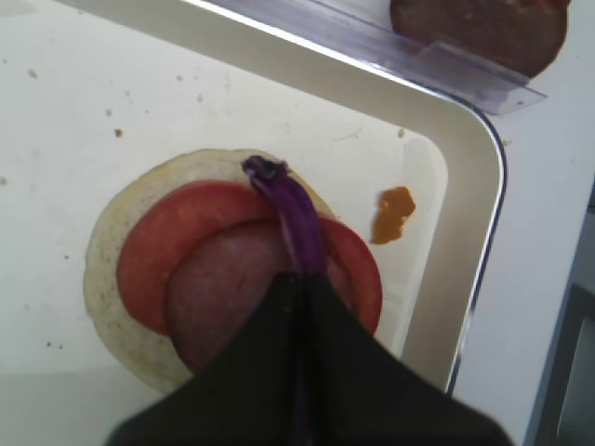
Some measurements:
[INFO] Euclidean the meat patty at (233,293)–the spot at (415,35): 11.3cm
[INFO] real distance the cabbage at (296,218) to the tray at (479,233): 8.0cm
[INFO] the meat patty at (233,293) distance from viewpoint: 14.3cm
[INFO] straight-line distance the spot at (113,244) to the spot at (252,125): 6.7cm
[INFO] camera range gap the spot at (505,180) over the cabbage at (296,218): 3.6cm
